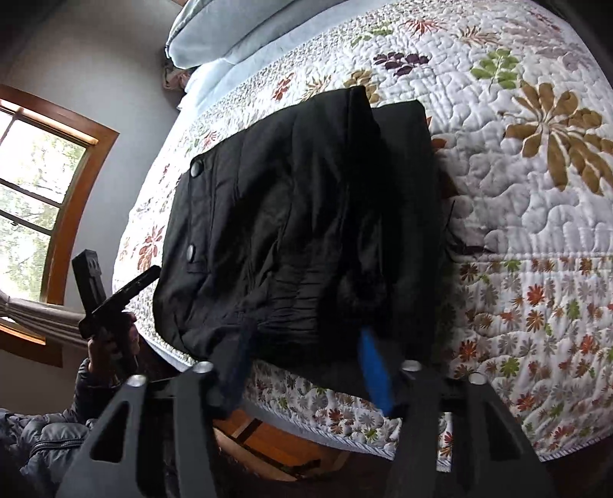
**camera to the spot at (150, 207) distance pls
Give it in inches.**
It's about 28.0 in away.

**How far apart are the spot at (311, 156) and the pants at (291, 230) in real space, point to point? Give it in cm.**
Roughly 4.7 cm in a straight line.

